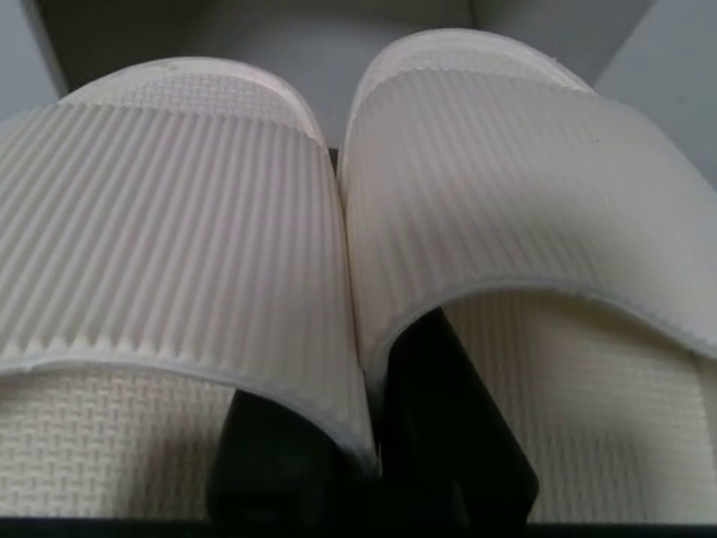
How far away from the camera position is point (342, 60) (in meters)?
0.356

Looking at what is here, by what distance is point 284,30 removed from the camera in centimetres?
36.3

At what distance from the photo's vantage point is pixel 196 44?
34.8 cm

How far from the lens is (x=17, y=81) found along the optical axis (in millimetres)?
194

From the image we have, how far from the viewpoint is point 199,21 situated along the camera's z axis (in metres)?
0.358

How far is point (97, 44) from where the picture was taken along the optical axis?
338 millimetres

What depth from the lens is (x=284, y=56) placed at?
0.349 meters

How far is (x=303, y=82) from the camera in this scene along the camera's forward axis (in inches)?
13.40

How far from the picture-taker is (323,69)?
0.348m
